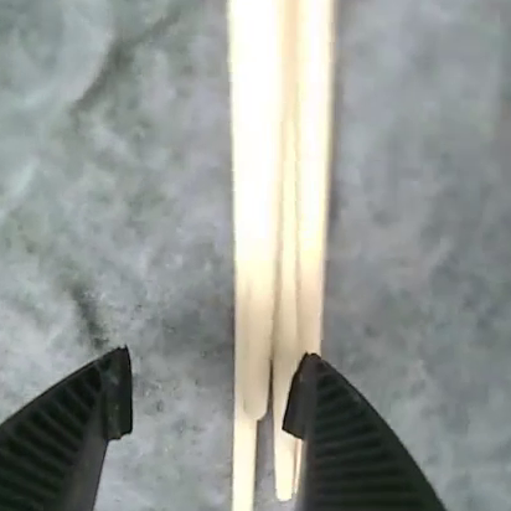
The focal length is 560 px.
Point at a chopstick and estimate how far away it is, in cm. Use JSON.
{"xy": [279, 20], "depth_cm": 9.9}
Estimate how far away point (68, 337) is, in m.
0.130
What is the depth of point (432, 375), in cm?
13.5
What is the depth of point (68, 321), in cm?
12.8
